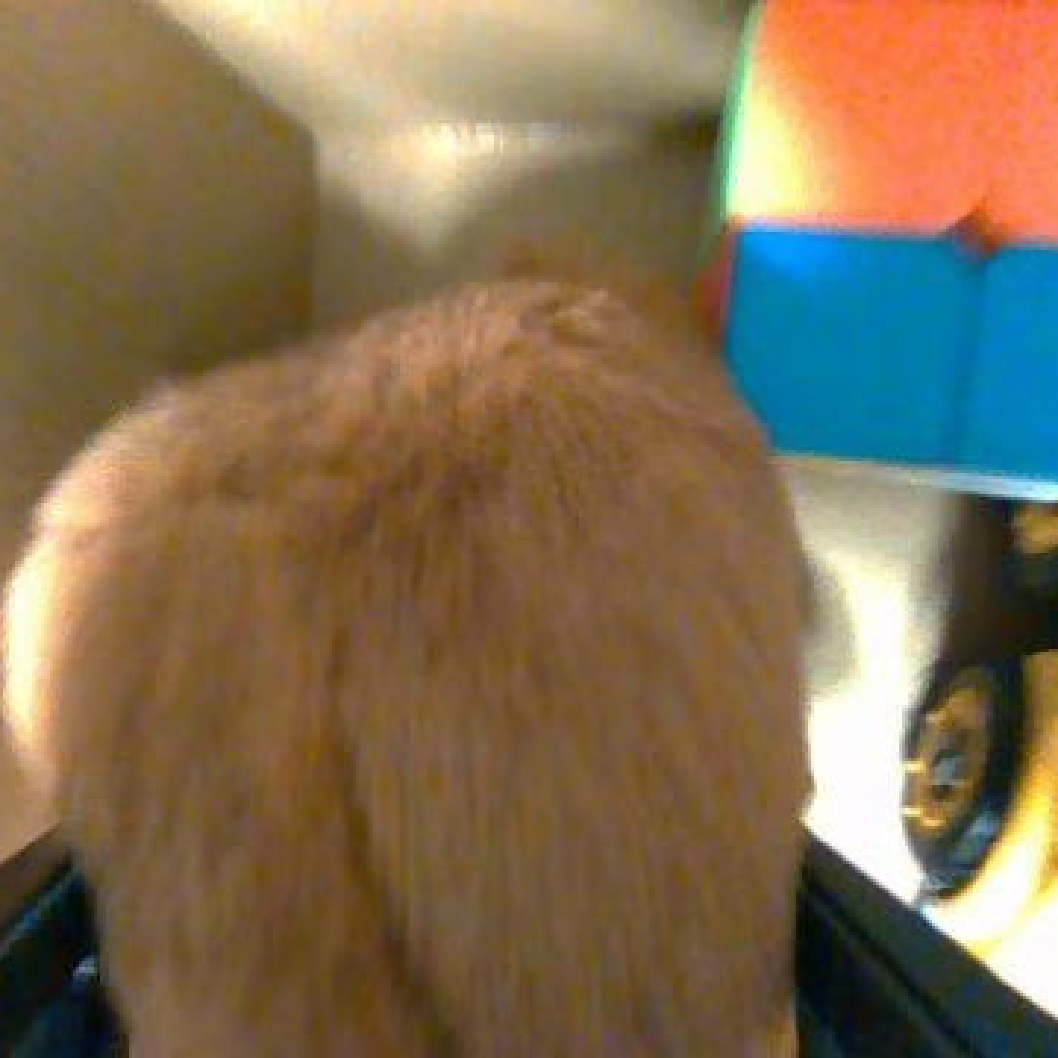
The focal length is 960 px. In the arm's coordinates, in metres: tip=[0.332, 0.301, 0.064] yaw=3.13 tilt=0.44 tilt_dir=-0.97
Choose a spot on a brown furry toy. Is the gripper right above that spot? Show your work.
Brown furry toy: at (412, 648)
Going straight down, the gripper lands at: (427, 875)
Offset right in the image ≈ 0.004 m
Offset up in the image ≈ 0.027 m
Image right, in the arm's axes = (cos(yaw), sin(yaw)) = (cos(3.13), sin(3.13)) = (-1.000, 0.012)
Image up, in the arm's axes = (-sin(yaw), cos(yaw)) = (-0.012, -1.000)
Move = offset right · image right + offset up · image up = 0.004 · (-1.000, 0.012) + 0.027 · (-0.012, -1.000) = (-0.004, -0.027) m
New position = tip + move = (0.332, 0.301) + (-0.004, -0.027) = (0.328, 0.274) m
Length of the move = √((-0.004)² + (-0.027)²) = 0.027 m
Lined up (within 0.02 m)? 0.027 ≥ 0.02, so no
